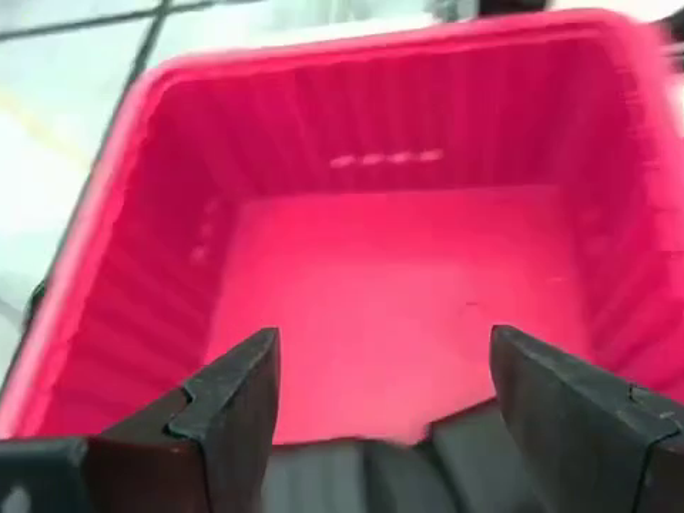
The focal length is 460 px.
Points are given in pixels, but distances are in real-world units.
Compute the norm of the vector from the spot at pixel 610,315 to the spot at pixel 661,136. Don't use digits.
fifteen centimetres
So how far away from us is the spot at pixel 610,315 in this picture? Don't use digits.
thirty-eight centimetres
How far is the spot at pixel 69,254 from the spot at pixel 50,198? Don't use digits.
two hundred one centimetres
